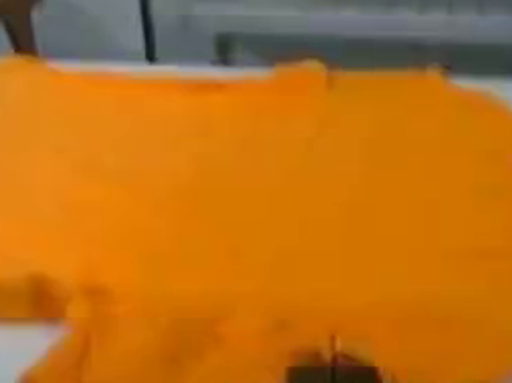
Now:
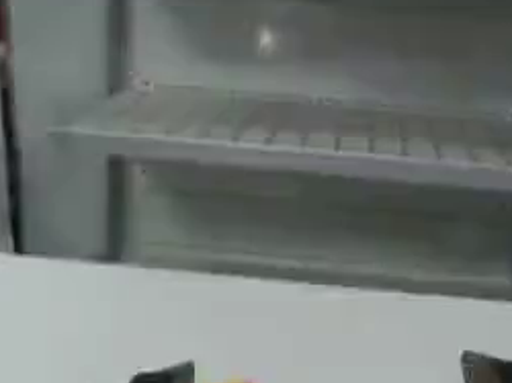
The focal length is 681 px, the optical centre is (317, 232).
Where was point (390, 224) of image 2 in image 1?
hidden
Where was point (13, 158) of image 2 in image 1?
[151, 37]
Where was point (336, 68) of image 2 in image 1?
out of view
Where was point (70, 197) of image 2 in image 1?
hidden
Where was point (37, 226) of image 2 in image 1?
hidden
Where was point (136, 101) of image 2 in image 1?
out of view
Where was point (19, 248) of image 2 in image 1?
hidden
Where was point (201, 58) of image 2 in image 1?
out of view
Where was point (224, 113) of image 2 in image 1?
out of view
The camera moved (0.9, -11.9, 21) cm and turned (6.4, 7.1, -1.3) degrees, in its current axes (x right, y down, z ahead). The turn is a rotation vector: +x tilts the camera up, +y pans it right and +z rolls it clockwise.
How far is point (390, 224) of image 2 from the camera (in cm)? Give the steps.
Match in image 1: hidden, so can't triangulate
Depth ≈ 148.3 cm
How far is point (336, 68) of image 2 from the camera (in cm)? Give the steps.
Match in image 1: out of view, so can't triangulate
Depth ≈ 140.8 cm
